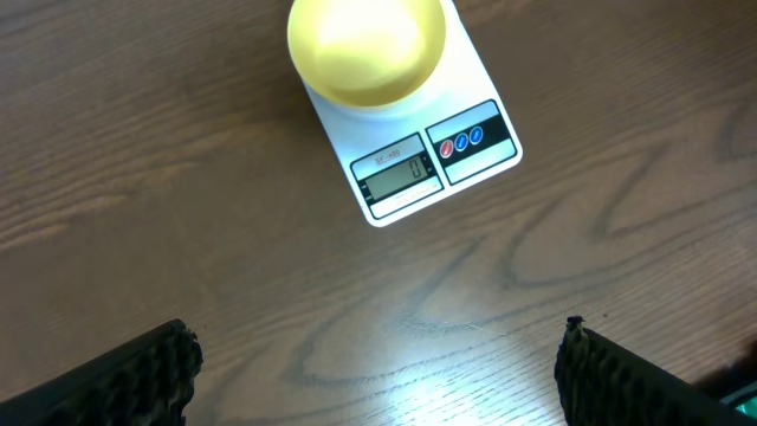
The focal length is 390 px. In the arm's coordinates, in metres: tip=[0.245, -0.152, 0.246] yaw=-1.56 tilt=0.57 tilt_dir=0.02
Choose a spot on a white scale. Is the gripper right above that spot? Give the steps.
White scale: pixel (419, 149)
Where the gripper would land: (381, 284)
Error right in the image ≈ 0.032 m
Error up in the image ≈ 0.117 m
Image right, in the arm's axes = (cos(yaw), sin(yaw)) = (cos(-1.56), sin(-1.56)) = (0.011, -1.000)
Image up, in the arm's axes = (-sin(yaw), cos(yaw)) = (1.000, 0.011)
Move = error right * image right + error up * image up = 0.032 * (0.011, -1.000) + 0.117 * (1.000, 0.011) = (0.117, -0.031) m
New position = tip + move = (0.245, -0.152) + (0.117, -0.031) = (0.362, -0.183) m
Distance to move = sqrt(0.117^2 + (-0.031)^2) = 0.121 m
Lined up (within 0.02 m)? 0.121 >= 0.02, so no
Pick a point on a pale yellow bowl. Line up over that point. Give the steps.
Pale yellow bowl: pixel (367, 43)
Where the gripper would land: (381, 284)
Error right in the image ≈ -0.013 m
Error up in the image ≈ 0.201 m
Image right, in the arm's axes = (cos(yaw), sin(yaw)) = (cos(-1.56), sin(-1.56)) = (0.011, -1.000)
Image up, in the arm's axes = (-sin(yaw), cos(yaw)) = (1.000, 0.011)
Move = error right * image right + error up * image up = -0.013 * (0.011, -1.000) + 0.201 * (1.000, 0.011) = (0.201, 0.015) m
New position = tip + move = (0.245, -0.152) + (0.201, 0.015) = (0.446, -0.137) m
Distance to move = sqrt(0.201^2 + 0.015^2) = 0.202 m
Lined up to begin with (within 0.02 m)? 0.202 >= 0.02, so no
